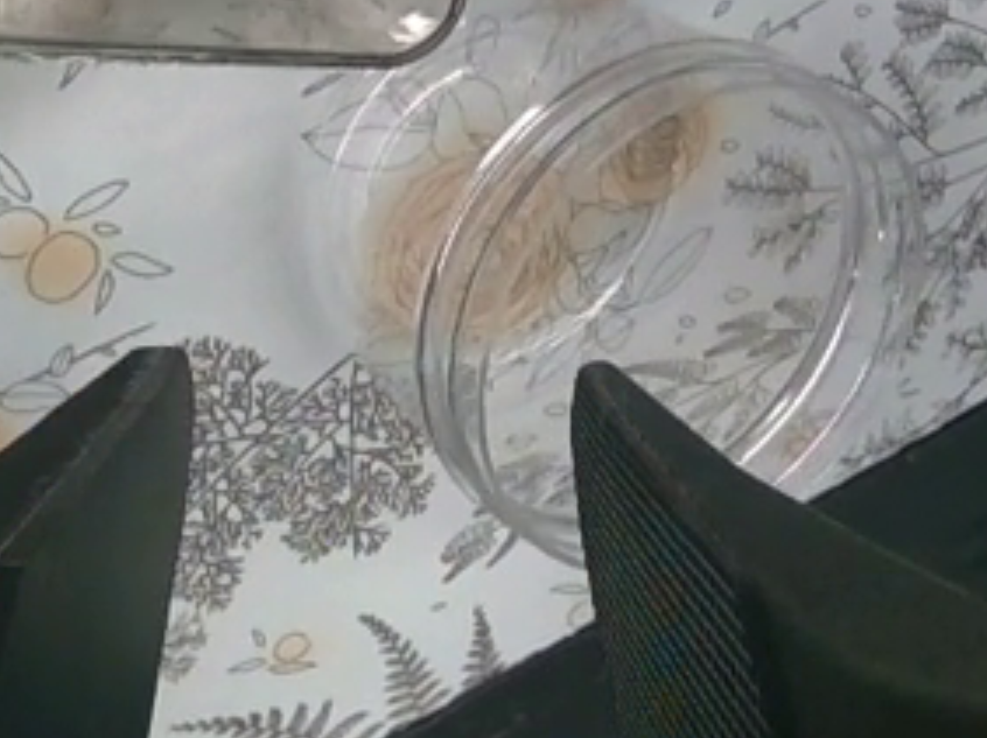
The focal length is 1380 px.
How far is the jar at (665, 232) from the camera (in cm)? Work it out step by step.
True size ≈ 11.4 cm
Opposite edges: (404, 404), (860, 104)
Apparent size = √((860 - 404)² + (404 - 104)²) = 546 px
Distance = focal length · true size / apparent size = 1380 · 11.4 / 546 = 28.8 cm
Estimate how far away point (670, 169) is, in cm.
27.0
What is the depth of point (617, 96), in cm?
25.6
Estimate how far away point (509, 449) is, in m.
0.28
